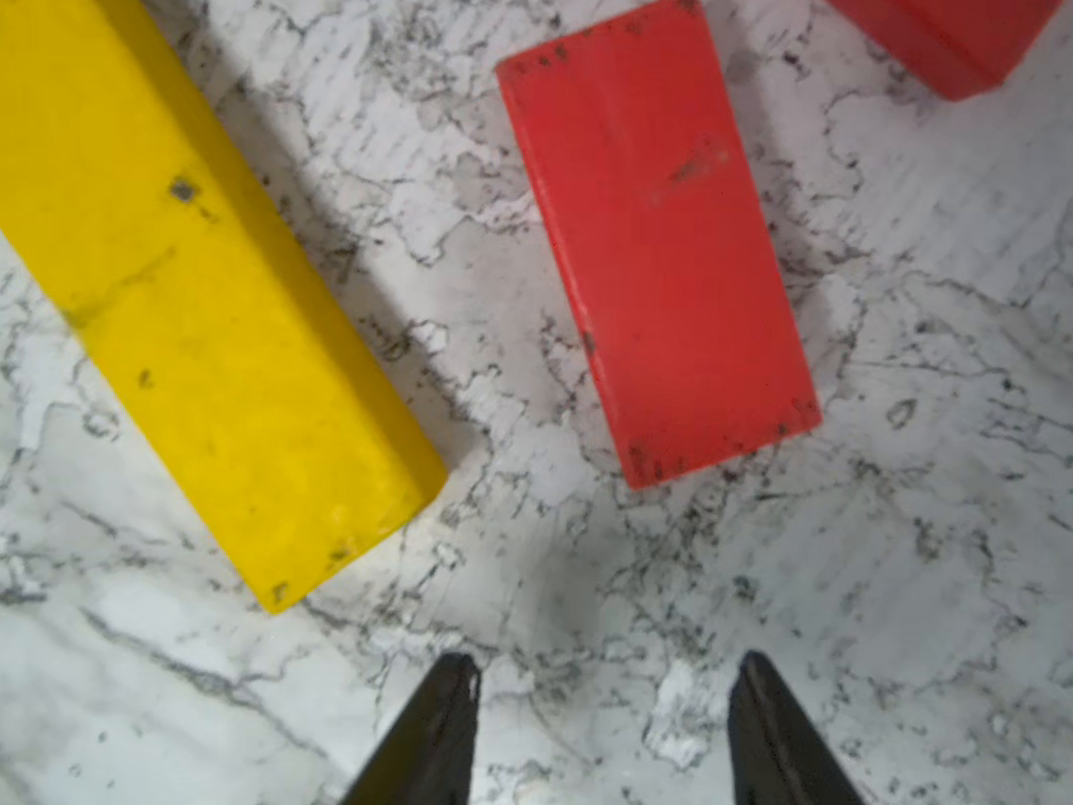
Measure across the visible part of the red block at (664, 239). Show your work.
True size ≈ 3.0 cm
Edges: (561, 272), (760, 209)
Size in the image = √((760 - 561)² + (272 - 209)²) = 209 px
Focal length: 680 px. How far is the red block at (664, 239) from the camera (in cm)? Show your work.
Distance = focal length × true size / size in the image = 680 × 3.0 / 209 = 9.8 cm
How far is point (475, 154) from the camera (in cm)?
10.9
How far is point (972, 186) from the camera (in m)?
0.110
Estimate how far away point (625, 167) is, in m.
0.096
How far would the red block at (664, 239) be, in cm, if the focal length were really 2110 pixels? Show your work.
Distance = focal length × true size / size in the image = 2110 × 3.0 / 209 = 30.3 cm
